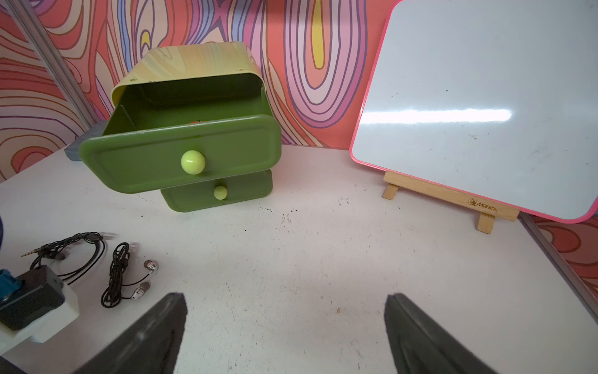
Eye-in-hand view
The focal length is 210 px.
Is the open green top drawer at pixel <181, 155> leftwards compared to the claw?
Yes.
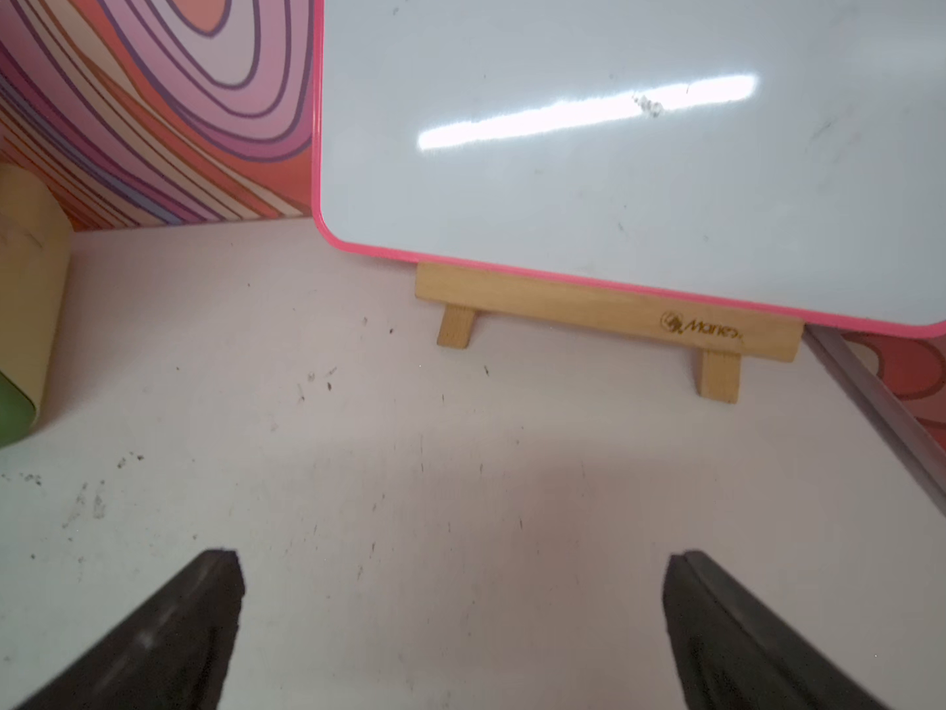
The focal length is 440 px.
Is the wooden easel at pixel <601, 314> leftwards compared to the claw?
No.
